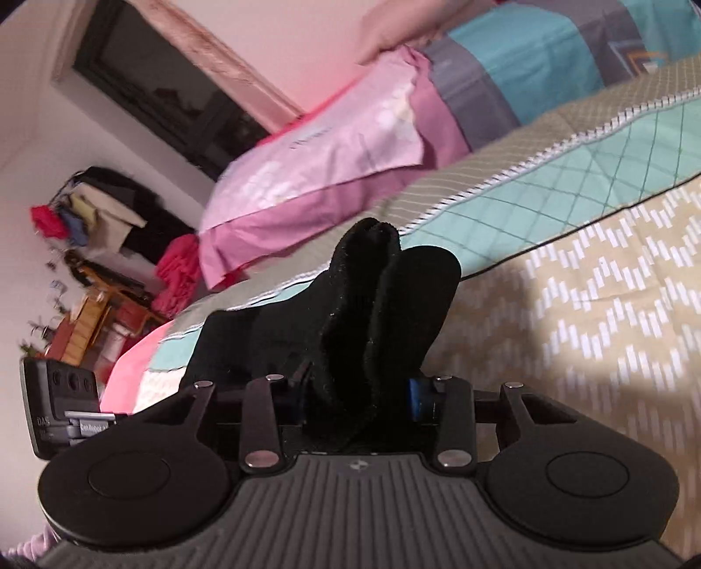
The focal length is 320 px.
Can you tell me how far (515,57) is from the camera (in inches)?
19.24

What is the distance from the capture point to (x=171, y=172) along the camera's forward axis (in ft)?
5.97

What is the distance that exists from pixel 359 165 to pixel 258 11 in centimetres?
94.9

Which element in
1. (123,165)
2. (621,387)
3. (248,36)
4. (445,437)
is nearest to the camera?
(445,437)

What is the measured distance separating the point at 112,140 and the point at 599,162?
2320 millimetres

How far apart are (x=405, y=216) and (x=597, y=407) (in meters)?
0.25

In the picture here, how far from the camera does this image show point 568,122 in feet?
0.75

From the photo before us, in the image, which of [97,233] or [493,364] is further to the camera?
[97,233]

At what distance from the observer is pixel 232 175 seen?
1233 millimetres

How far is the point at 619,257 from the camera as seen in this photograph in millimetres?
151

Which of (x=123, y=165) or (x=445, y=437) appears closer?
(x=445, y=437)

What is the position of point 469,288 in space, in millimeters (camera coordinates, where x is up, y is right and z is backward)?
(-1, 83, -228)

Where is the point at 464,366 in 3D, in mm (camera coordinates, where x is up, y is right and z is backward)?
(-51, 70, -198)

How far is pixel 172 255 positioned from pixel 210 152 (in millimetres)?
761

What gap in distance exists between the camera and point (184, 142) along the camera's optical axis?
71.24 inches

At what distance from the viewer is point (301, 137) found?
1.04 meters

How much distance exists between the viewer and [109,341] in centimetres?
173.4

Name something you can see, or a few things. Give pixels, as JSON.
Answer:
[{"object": "cloth", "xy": [377, 315]}]
